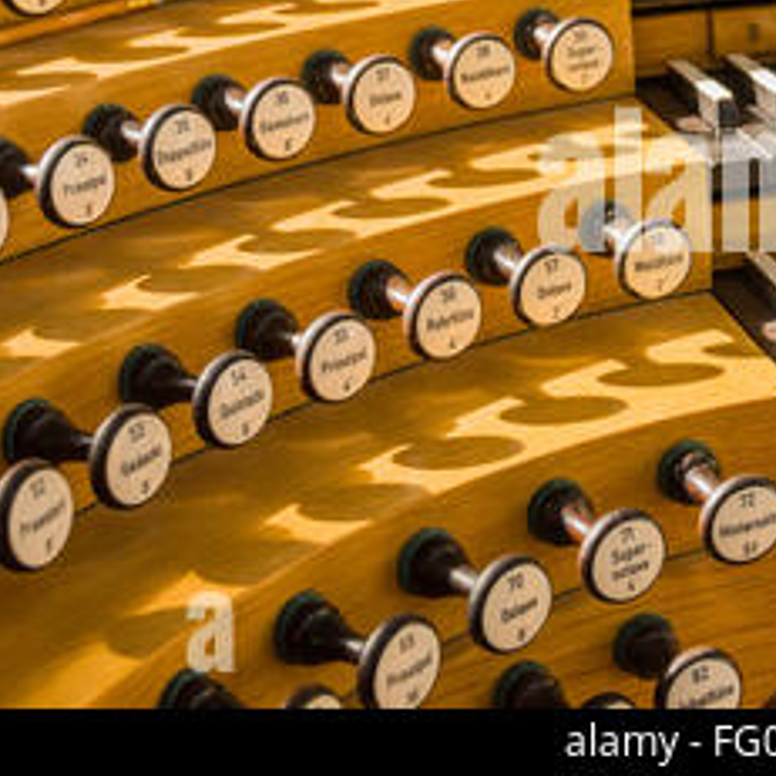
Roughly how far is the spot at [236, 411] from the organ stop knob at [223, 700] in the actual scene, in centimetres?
10.8 centimetres

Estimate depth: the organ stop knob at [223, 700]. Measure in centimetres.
87.8 centimetres

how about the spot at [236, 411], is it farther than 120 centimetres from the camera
Nope

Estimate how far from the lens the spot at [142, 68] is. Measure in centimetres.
105.4 centimetres

